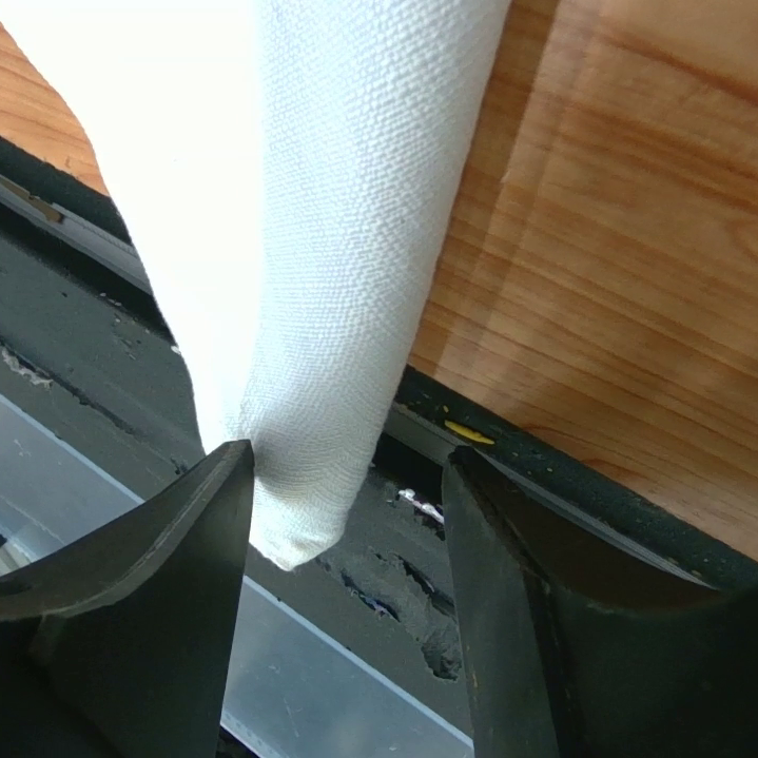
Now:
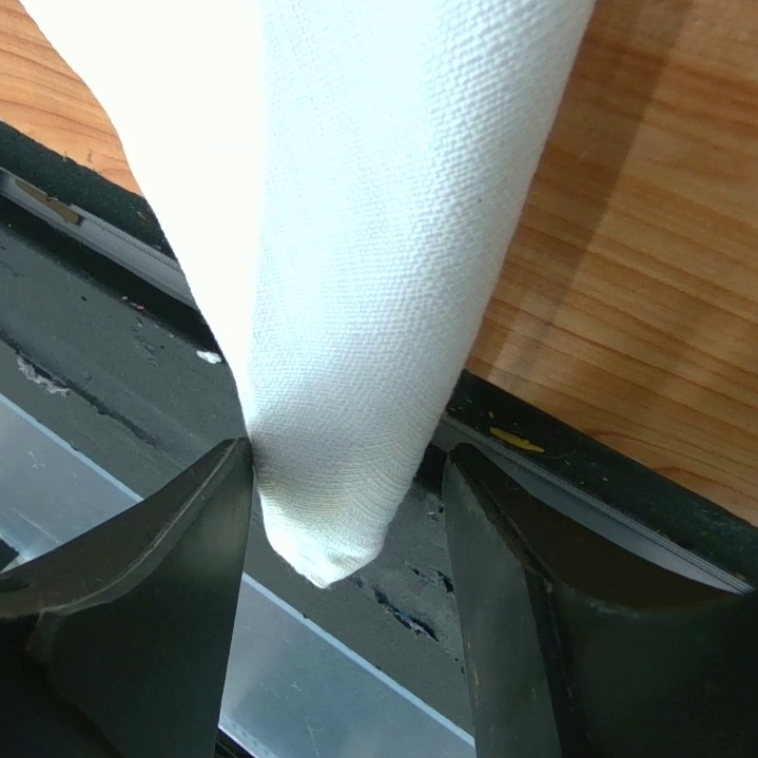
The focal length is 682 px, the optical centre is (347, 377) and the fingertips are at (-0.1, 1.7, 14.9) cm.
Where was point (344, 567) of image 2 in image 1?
[306, 551]
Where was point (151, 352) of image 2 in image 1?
[129, 346]
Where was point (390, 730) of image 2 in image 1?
[363, 709]
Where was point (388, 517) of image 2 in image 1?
[346, 504]
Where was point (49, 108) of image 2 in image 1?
[27, 115]
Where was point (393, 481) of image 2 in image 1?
[347, 471]
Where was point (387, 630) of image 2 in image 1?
[354, 612]
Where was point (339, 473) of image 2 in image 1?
[299, 463]
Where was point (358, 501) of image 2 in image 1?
[317, 490]
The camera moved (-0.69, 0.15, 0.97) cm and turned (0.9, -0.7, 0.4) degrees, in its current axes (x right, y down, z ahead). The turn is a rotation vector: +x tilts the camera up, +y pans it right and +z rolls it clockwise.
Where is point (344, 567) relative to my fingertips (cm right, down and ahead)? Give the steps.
Same point in image 1: (306, 551)
Lens distortion: small
Without the rotation = (306, 551) rotated by (-0.9, 0.7, -0.4) degrees = (315, 563)
Disparity in x = 315 − 344 = -29 px
Pixels from centre = 315 − 347 = -32 px
Depth = (focal length × move right − pixels from centre × move ahead) ÷ disparity = (682 × (-0.69) − (-32) × 0.97) ÷ (-29) = (-470.58 − (-31.04)) ÷ (-29) = -439.54 ÷ (-29) = 15.2 cm
Right of the camera = (x − centre x) × depth ÷ focal length = (344 − 347) × 15.2 ÷ 682 = -0.1 cm
Down from the camera = (y − centre y) × depth ÷ focal length = (567 − 377) × 15.2 ÷ 682 = 4.2 cm
From the fingertips = (right, down, depth) − fingertips = (-0.1, 4.2, 15.2) − (-0.1, 1.7, 14.9) = (0.0, 2.5, 0.3) cm
If I closed now, would that point be between the fingertips? no
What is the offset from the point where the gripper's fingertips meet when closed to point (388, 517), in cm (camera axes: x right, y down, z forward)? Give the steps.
Same point in image 1: (346, 504)
Lens distortion: small
Without the rotation = (346, 504) rotated by (-0.9, 0.7, -0.4) degrees = (355, 515)
Disparity in x = 355 − 388 = -33 px
Pixels from centre = 355 − 347 = 8 px
Depth = (focal length × move right − pixels from centre × move ahead) ÷ disparity = (682 × (-0.69) − 8 × 0.97) ÷ (-33) = (-470.58 − 7.76) ÷ (-33) = -478.34 ÷ (-33) = 14.5 cm
Right of the camera = (x − centre x) × depth ÷ focal length = (388 − 347) × 14.5 ÷ 682 = 0.9 cm
Down from the camera = (y − centre y) × depth ÷ focal length = (517 − 377) × 14.5 ÷ 682 = 3.0 cm
From the fingertips = (right, down, depth) − fingertips = (0.9, 3.0, 14.5) − (-0.1, 1.7, 14.9) = (1.0, 1.3, -0.4) cm
If I closed now, would that point be between the fingertips? yes
